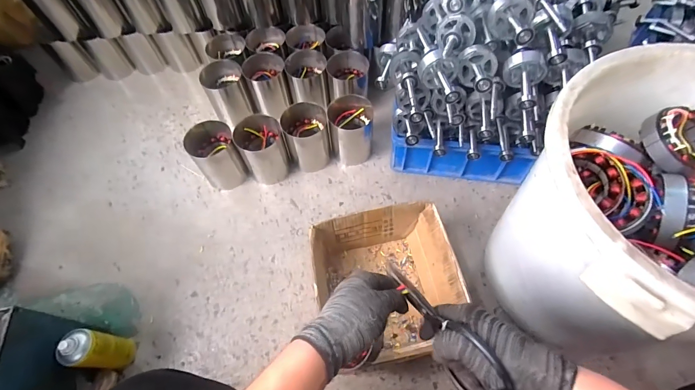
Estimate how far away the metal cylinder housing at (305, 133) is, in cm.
96.9
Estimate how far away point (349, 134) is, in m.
0.915
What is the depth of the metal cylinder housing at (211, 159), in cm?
95.8
